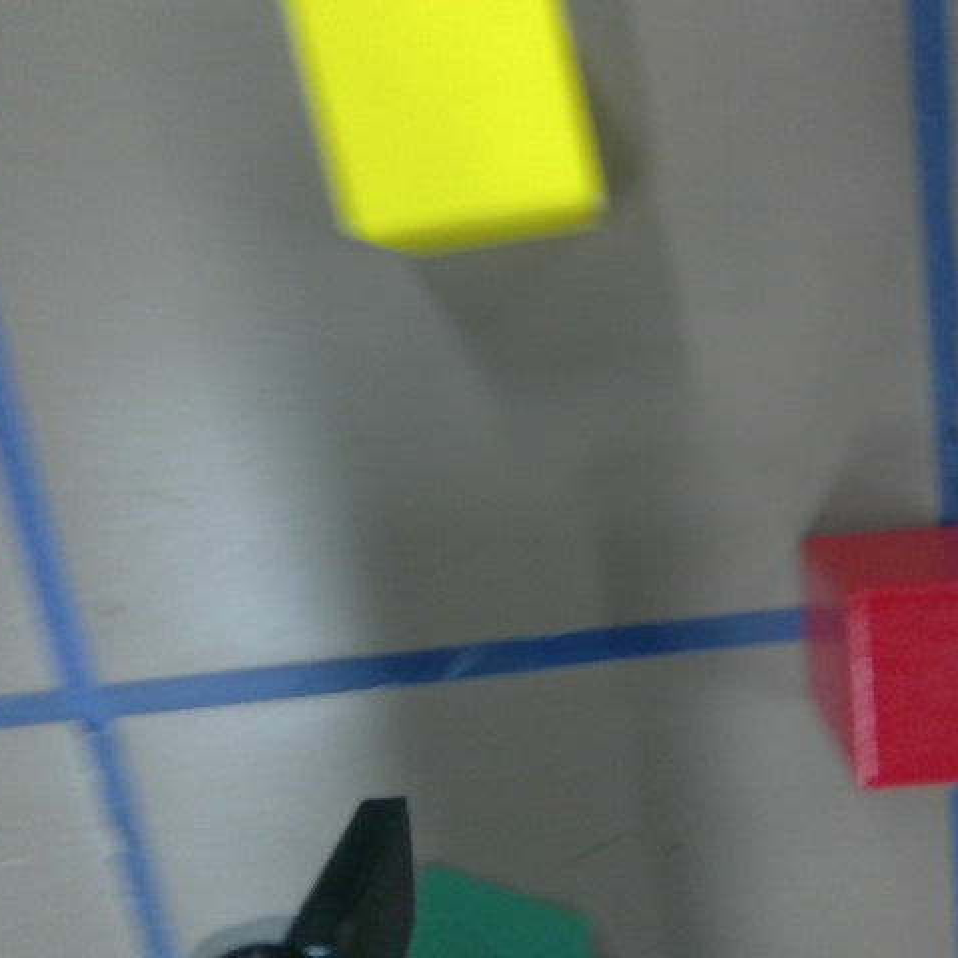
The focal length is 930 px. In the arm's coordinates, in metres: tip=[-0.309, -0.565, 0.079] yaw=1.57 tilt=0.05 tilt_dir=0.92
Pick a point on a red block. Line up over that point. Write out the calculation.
Red block: at (935, 623)
Where the gripper would land: (649, 644)
Error right in the image ≈ 0.059 m
Error up in the image ≈ 0.019 m
Image right, in the arm's axes = (cos(yaw), sin(yaw)) = (cos(1.57), sin(1.57)) = (0.001, 1.000)
Image up, in the arm's axes = (-sin(yaw), cos(yaw)) = (-1.000, 0.001)
Move = error right * image right + error up * image up = 0.059 * (0.001, 1.000) + 0.019 * (-1.000, 0.001) = (-0.019, 0.059) m
Target = tip + move = (-0.309, -0.565) + (-0.019, 0.059) = (-0.328, -0.506) m
Length of the move = sqrt((-0.019)^2 + 0.059^2) = 0.062 m
Already lined up (within 0.02 m)? 0.062 >= 0.02, so no
